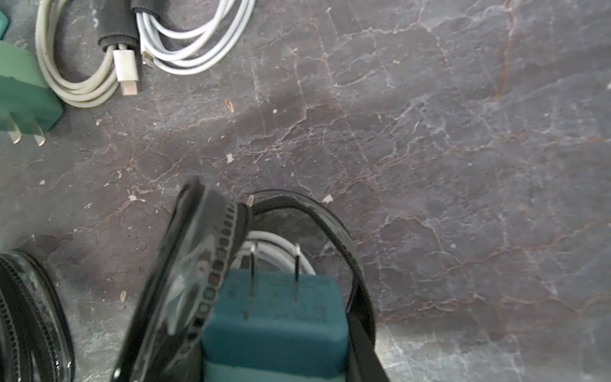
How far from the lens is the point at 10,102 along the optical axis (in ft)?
0.422

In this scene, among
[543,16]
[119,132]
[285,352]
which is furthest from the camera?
[119,132]

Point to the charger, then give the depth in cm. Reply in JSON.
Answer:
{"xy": [274, 330], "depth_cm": 7.7}

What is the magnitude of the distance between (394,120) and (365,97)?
16 millimetres

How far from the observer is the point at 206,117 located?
0.145m

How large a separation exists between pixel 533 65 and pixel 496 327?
0.098 m

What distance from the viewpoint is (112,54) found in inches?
5.40

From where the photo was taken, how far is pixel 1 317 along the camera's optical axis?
0.448 ft

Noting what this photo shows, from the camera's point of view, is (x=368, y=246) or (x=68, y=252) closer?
(x=368, y=246)

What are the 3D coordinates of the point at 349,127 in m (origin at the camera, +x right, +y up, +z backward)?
(0.019, 0.027, -0.135)

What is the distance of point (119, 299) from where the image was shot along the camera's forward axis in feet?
0.521

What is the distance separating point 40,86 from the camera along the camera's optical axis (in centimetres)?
14.5

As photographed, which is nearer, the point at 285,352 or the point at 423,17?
the point at 285,352

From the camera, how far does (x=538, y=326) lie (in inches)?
5.10

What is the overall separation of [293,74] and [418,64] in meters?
0.054

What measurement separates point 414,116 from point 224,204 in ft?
0.313

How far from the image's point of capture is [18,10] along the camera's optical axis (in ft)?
0.523

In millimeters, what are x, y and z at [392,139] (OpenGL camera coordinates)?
(37, 22, -133)
